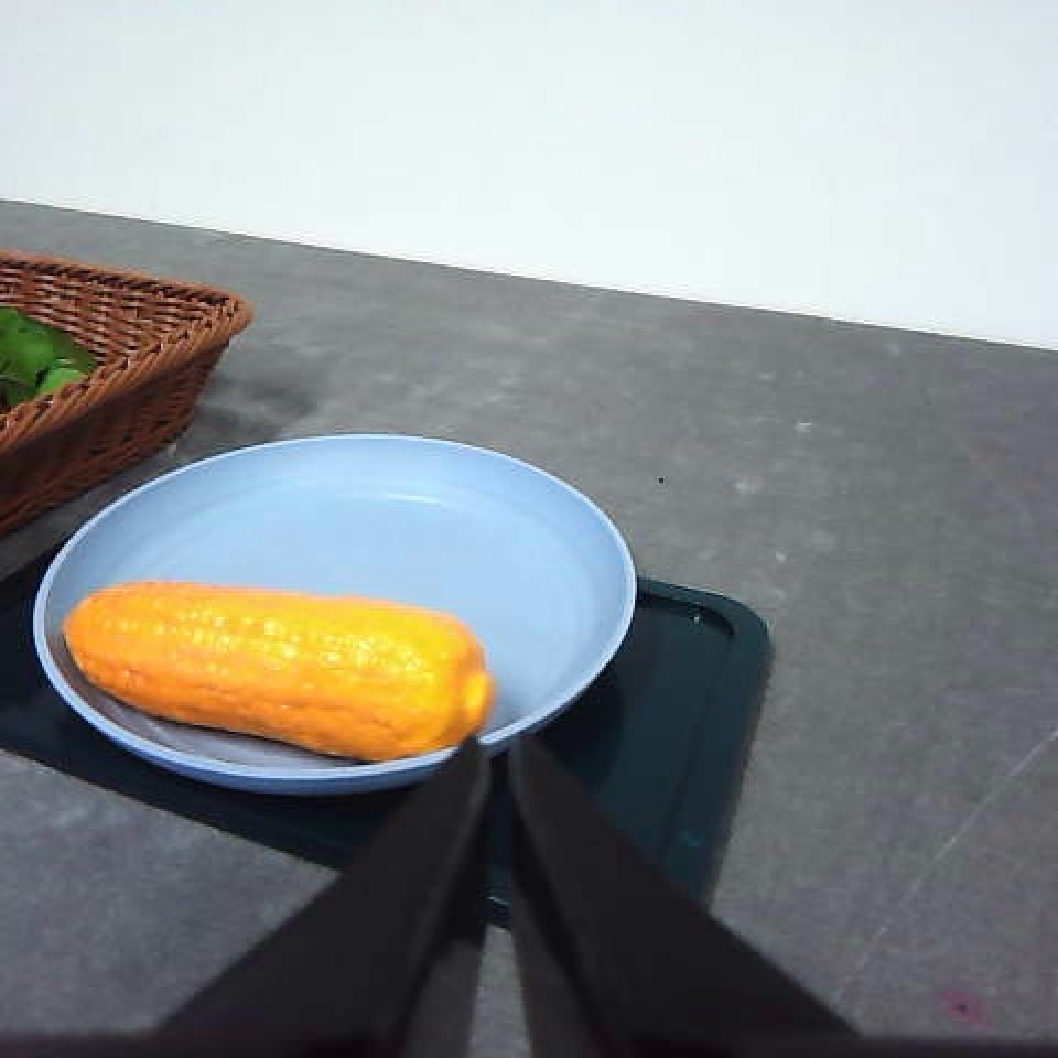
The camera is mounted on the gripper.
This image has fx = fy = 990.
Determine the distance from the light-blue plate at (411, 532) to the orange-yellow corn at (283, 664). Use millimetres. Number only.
136

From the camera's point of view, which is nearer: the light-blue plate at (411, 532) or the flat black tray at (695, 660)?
flat black tray

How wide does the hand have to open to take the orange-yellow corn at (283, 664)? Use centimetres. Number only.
4.4

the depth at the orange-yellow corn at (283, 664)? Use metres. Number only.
0.277

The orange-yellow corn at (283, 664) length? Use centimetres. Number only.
12.9

